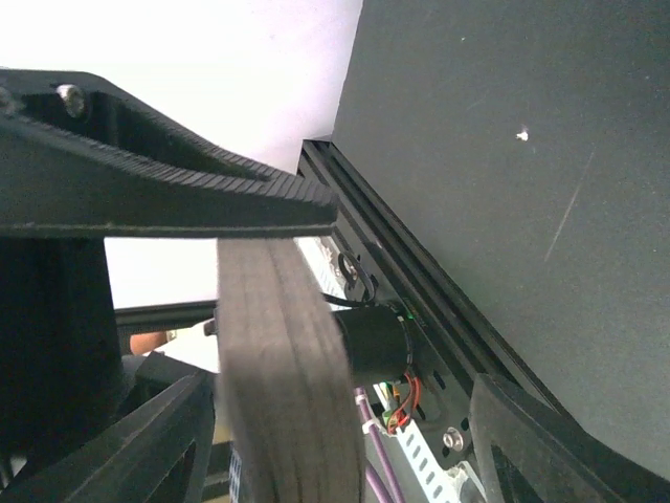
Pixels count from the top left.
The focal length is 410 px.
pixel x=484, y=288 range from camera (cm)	27.1
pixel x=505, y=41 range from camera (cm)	24.6
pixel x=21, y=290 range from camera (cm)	10.0
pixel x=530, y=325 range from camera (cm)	23.9
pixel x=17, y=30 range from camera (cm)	37.4
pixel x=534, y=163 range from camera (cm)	23.1
